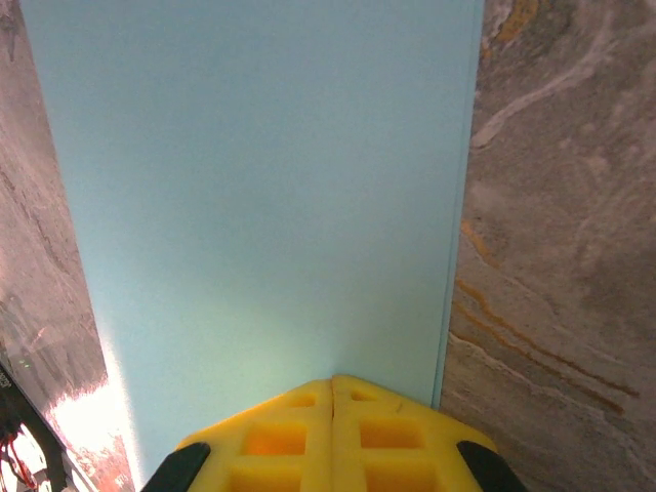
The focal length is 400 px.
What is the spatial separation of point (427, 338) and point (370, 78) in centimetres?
4.8

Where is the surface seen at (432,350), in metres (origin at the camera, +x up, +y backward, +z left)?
(-0.020, -0.076, -0.019)

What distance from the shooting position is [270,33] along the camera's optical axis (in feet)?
0.26

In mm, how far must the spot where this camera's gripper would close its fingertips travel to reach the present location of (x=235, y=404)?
44

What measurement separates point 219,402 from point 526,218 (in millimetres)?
109

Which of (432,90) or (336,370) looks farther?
(336,370)

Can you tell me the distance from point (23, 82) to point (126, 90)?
0.07 meters

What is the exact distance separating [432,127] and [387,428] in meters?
0.05

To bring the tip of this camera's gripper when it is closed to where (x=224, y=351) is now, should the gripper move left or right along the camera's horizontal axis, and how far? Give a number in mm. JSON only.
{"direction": "left", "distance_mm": 32}

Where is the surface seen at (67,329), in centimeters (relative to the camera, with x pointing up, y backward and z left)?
(-4.3, -20.5, 13.6)

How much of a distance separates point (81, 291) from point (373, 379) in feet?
0.50

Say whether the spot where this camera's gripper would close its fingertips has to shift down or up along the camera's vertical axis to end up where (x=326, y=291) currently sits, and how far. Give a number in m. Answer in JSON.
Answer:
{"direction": "up", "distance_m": 0.026}

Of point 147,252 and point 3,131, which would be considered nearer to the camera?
point 147,252

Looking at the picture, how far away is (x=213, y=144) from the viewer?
0.317ft

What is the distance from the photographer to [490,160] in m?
0.06

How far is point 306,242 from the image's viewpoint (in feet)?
0.28

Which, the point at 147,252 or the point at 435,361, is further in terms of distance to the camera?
the point at 147,252

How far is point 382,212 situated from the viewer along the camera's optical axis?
74 mm

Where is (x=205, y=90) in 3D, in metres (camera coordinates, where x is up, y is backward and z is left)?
(0.037, -0.093, 0.029)

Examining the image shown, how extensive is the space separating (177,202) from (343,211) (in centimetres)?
5.7

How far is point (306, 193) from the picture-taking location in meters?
0.08

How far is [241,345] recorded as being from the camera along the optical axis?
11.3 cm

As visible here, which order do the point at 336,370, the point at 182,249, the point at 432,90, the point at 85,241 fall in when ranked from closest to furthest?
the point at 432,90 → the point at 336,370 → the point at 182,249 → the point at 85,241

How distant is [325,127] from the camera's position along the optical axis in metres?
0.08

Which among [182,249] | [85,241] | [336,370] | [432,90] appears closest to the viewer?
[432,90]

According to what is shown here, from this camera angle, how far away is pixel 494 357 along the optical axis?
69 mm

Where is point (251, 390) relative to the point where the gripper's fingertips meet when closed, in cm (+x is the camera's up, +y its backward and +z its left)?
(-0.6, -2.2, 2.4)
